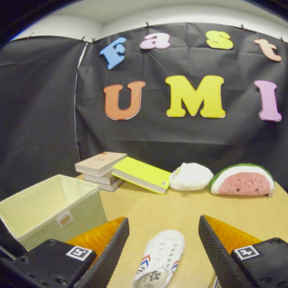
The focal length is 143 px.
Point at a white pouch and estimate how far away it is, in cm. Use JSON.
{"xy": [190, 176], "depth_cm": 59.1}
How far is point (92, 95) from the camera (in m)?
0.92
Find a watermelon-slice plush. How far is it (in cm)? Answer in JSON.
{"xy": [243, 180], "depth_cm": 51.9}
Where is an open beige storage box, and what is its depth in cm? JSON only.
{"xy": [54, 209], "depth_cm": 34.1}
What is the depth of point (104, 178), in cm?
58.5
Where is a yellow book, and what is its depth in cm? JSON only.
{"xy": [142, 174], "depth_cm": 62.7}
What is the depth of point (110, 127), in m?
0.96
